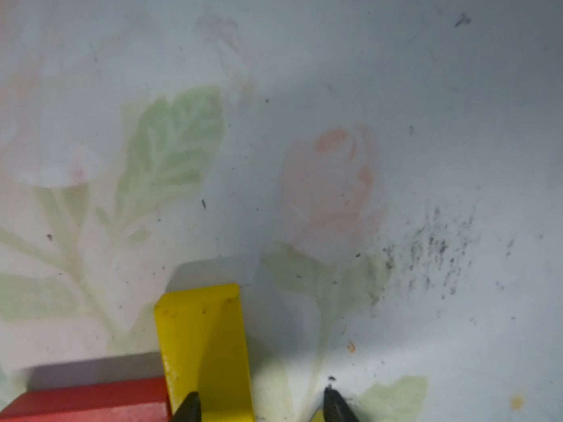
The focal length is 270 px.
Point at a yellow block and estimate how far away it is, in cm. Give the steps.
Pixel: (200, 325)
Edges: (168, 392), (249, 381)
Span in pixels = √((249 - 168)² + (392 - 381)²) = 82 px
Real span ≈ 3.0 cm
Depth = focal length × real span / span in pixels = 270 × 3.0 / 82 = 9.9 cm
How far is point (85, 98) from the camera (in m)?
0.094
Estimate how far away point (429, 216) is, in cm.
10.9
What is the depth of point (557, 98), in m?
0.105
